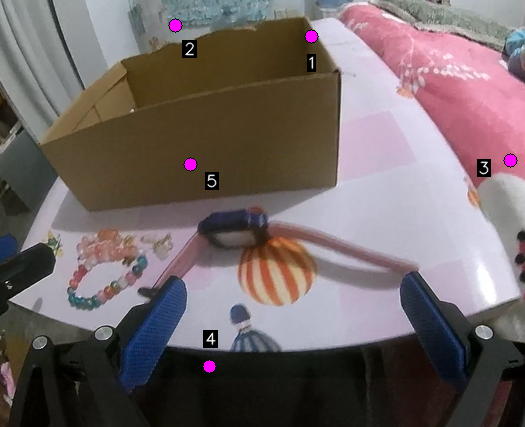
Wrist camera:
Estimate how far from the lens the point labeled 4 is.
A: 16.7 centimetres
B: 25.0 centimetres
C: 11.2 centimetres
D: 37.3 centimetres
A
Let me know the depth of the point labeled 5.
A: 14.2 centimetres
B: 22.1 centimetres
B
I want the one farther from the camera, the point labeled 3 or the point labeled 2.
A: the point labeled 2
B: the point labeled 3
A
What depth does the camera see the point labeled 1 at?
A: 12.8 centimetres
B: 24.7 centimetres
B
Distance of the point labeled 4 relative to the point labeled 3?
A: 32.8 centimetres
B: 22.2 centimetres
A
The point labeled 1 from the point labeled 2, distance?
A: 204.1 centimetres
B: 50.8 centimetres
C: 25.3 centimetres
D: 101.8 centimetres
A
